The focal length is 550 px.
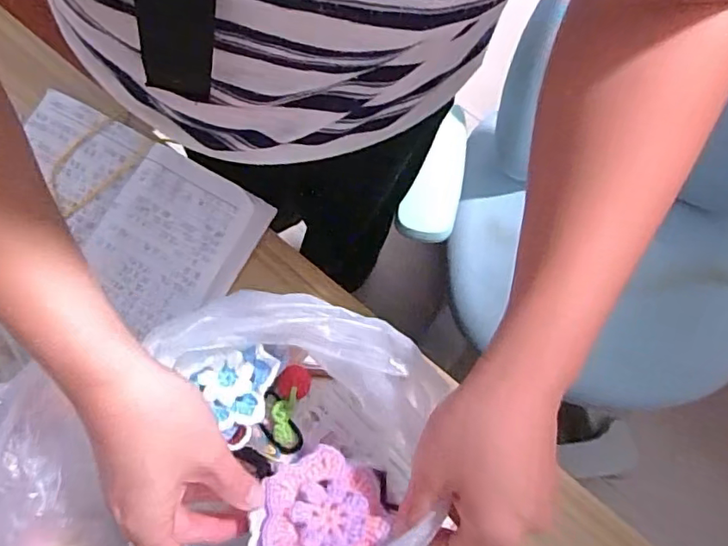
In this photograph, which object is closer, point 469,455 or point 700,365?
point 469,455

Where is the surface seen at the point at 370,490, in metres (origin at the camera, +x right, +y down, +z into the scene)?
(0.003, 0.143, 0.364)

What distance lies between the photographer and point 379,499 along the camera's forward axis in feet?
1.19

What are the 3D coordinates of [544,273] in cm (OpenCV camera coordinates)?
(9.3, 0.0, 29.5)

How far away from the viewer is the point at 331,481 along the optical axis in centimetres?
35.4

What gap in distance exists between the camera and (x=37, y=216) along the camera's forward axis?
0.26m

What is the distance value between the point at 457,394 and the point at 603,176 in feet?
0.44

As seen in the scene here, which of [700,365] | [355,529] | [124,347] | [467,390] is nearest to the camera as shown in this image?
[124,347]

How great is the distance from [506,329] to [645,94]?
133mm

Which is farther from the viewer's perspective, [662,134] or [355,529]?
[355,529]

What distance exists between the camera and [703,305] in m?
0.83

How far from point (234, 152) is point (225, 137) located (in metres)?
0.01

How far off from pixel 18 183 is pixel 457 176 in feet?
1.51

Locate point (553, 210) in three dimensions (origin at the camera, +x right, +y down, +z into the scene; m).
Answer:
(0.100, -0.033, 0.300)

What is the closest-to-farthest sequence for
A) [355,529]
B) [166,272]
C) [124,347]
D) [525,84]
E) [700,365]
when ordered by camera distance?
[124,347] < [355,529] < [166,272] < [525,84] < [700,365]

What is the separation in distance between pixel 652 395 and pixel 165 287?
729mm

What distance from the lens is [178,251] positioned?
495 mm

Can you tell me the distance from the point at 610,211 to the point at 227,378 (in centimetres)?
28.7

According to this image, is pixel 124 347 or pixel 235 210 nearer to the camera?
pixel 124 347

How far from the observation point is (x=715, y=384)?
0.80 m

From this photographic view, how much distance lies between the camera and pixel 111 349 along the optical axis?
0.875 ft

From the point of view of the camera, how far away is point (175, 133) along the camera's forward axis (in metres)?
0.39

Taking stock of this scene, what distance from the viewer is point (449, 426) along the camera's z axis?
0.30 meters
